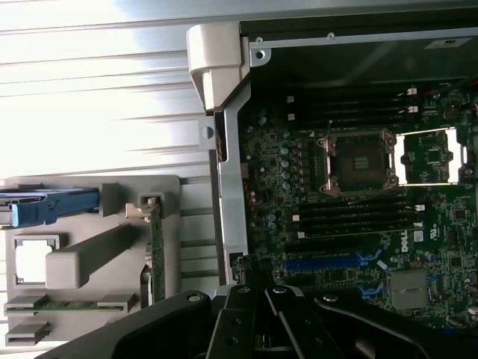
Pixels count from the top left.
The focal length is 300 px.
**Question:** Looking at the picture, what's the actual width of the CPU socket?
**Answer:** 3.3 inches

**Question:** Estimate the distance between the camera and the CPU socket.
**Answer:** 13.8 inches

**Question:** distance between the CPU socket near (359, 162) and the motherboard near (359, 181)?
**Answer:** 0.9 inches

